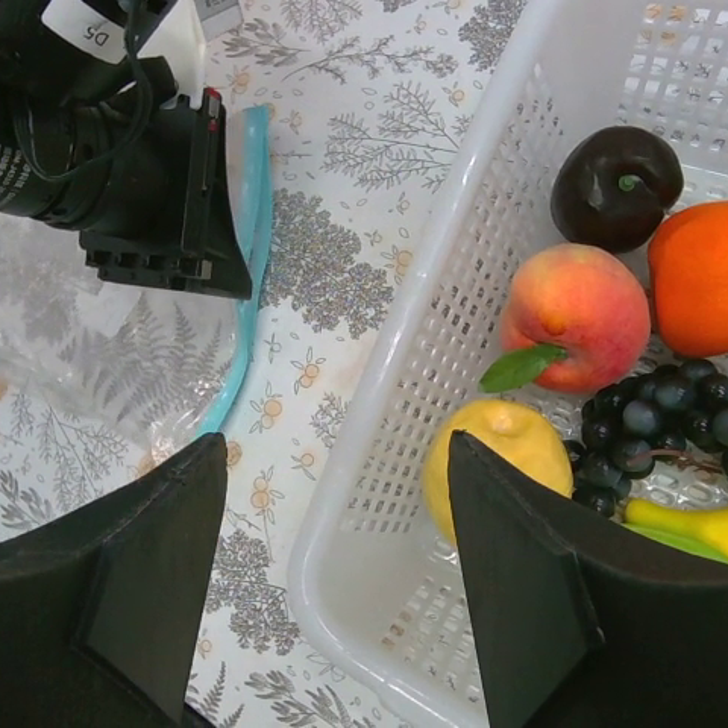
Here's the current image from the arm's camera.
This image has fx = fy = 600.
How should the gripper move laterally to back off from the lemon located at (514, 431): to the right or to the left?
Left.
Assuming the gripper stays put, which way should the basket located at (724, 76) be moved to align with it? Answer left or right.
Left.
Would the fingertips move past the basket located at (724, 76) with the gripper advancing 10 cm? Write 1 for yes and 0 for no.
0
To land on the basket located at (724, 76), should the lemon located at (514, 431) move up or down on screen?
Up.
